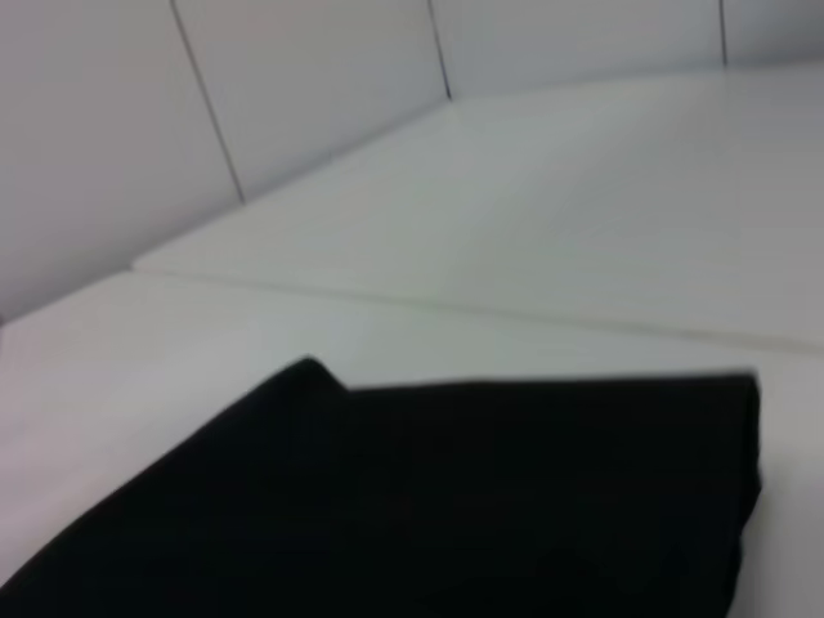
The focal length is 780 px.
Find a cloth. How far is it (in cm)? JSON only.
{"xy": [407, 507], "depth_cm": 32.5}
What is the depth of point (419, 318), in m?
0.532
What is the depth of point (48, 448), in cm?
48.3
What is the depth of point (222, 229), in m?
0.892
